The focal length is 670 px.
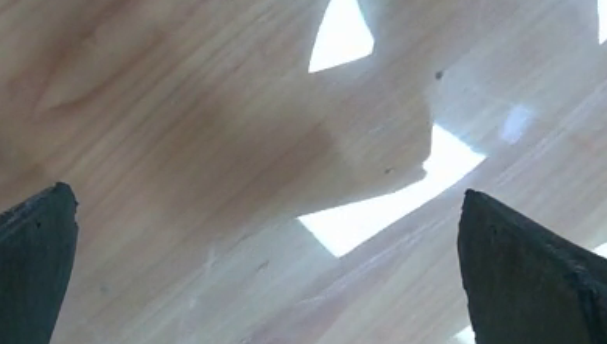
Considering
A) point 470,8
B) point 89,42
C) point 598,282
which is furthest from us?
point 470,8

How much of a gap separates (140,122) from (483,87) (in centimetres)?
9.7

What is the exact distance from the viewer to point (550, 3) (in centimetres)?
19.4

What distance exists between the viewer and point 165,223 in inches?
6.89

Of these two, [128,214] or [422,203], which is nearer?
[128,214]

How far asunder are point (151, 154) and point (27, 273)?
0.057 m

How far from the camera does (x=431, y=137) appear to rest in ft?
0.634

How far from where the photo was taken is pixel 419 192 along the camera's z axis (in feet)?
0.644

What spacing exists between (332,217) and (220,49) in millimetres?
56

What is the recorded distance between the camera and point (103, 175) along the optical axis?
16.7 centimetres

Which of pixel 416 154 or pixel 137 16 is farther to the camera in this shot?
pixel 416 154

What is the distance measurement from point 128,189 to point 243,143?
32mm

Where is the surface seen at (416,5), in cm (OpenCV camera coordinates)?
(3.1, -4.5, 18.2)

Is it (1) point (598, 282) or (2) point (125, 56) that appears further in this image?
(2) point (125, 56)

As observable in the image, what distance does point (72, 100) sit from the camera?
0.160 m

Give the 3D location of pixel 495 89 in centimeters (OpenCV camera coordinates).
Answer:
(5.5, -2.4, 19.6)

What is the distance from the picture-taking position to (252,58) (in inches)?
6.75

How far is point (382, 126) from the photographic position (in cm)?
18.7

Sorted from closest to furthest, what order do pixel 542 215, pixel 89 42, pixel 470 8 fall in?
pixel 89 42 < pixel 470 8 < pixel 542 215

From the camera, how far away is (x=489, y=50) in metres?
0.192

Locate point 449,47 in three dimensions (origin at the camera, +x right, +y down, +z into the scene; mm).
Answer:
(40, -35, 188)

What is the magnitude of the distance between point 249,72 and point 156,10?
2.8 cm
